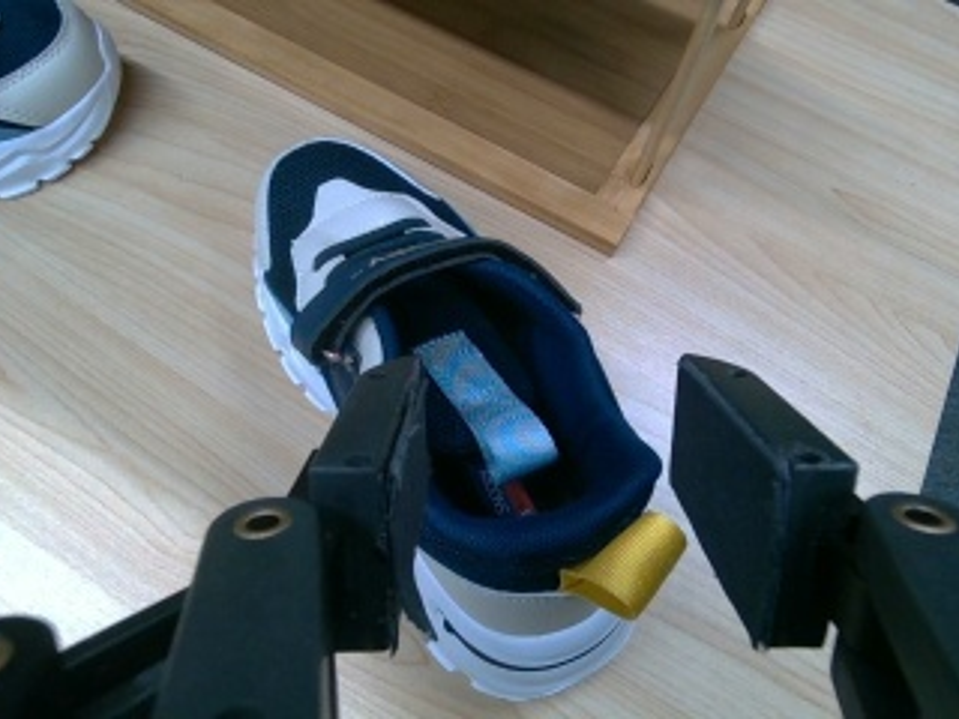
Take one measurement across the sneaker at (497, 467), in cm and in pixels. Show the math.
Actual span ≈ 21.1 cm
Edges: (333, 142), (598, 666)
Apparent span = √((598 − 333)² + (666 − 142)²) = 587 px
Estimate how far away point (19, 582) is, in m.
0.224
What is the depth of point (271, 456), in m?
0.250
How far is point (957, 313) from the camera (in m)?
0.306
